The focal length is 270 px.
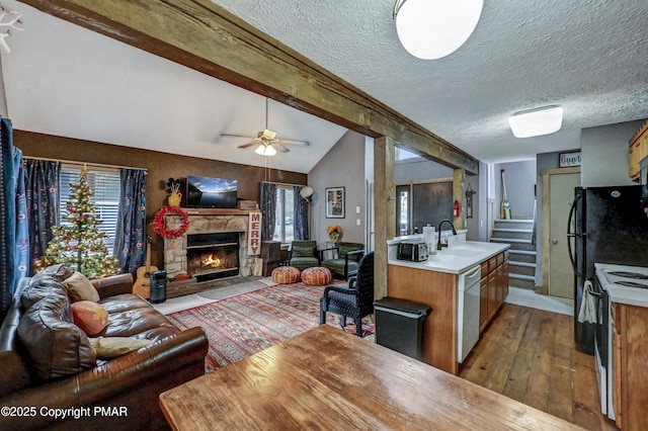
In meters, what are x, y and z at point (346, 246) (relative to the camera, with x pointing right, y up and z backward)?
(0.49, -0.67, -5.89)

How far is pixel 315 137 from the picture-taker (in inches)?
235

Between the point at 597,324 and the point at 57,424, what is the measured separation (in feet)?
11.6

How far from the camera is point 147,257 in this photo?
4.47 meters

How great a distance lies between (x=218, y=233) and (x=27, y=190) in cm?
264

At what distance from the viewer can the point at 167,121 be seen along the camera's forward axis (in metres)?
4.26

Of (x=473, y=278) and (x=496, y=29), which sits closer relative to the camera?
(x=496, y=29)

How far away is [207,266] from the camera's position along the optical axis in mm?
5418

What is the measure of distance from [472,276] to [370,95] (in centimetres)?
181

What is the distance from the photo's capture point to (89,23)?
3.56 feet

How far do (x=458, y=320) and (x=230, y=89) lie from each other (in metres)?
4.24

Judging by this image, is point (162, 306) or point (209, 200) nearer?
point (162, 306)

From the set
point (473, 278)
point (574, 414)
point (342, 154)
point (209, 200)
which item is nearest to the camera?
point (574, 414)

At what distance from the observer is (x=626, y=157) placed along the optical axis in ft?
9.65

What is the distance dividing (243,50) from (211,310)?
136 inches

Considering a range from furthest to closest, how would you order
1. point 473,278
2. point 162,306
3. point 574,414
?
point 162,306, point 473,278, point 574,414

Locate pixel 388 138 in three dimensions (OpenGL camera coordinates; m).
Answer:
(0.61, 0.74, -2.60)

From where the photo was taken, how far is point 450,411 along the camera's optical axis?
79 cm

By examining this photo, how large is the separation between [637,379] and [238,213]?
5449 millimetres

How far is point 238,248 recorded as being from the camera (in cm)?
585

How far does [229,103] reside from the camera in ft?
14.5

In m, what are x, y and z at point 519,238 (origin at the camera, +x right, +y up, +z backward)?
(3.96, -0.46, -5.49)
